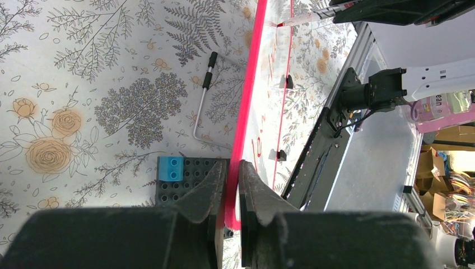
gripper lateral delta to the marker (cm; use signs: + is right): 9
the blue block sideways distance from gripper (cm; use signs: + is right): -9
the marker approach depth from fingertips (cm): 17
